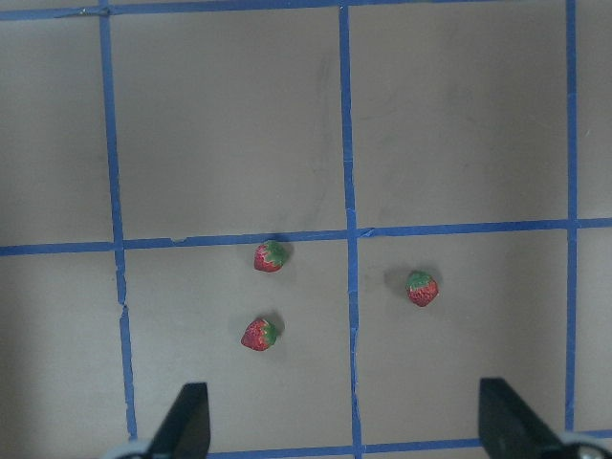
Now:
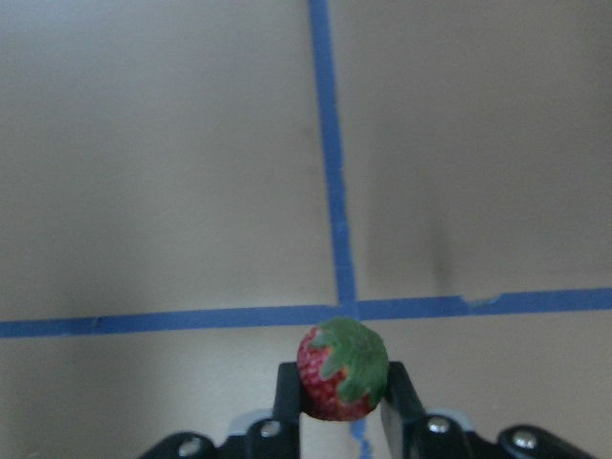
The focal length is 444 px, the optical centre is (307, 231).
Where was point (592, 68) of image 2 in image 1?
[226, 140]
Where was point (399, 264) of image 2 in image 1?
[143, 223]
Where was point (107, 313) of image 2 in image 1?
out of view
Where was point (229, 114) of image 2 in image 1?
[60, 146]
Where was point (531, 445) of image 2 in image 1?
on the gripper
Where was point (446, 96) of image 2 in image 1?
[164, 147]
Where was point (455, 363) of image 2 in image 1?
[167, 268]
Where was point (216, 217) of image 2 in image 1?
[53, 198]
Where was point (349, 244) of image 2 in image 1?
[120, 213]
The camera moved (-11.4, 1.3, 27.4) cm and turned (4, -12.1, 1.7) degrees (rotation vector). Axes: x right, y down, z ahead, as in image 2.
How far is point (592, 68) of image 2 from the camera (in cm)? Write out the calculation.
In image 1: (226, 140)
Lens distortion: small
Corrected for the turn = (226, 140) rotated by (-4, 12.1, -1.7) degrees = (319, 174)
Shift in x = 319 - 592 = -273 px
Pixels from centre = 319 - 307 = 12 px
Depth = (focal length * move right - pixels from centre * move ahead) / shift = (444 * (-11.4) - 12 * 27.4) / (-273) = (-5061.6 - 328.8) / (-273) = -5390.4 / (-273) = 19.7 cm
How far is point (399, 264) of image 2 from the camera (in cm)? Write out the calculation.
In image 1: (143, 223)
Lens distortion: small
Corrected for the turn = (143, 223) rotated by (-4, 12.1, -1.7) degrees = (243, 257)
Shift in x = 243 - 399 = -156 px
Pixels from centre = 243 - 307 = -64 px
Depth = (focal length * move right - pixels from centre * move ahead) / shift = (444 * (-11.4) - (-64) * 27.4) / (-156) = (-5061.6 - (-1753.6)) / (-156) = -3308 / (-156) = 21.2 cm
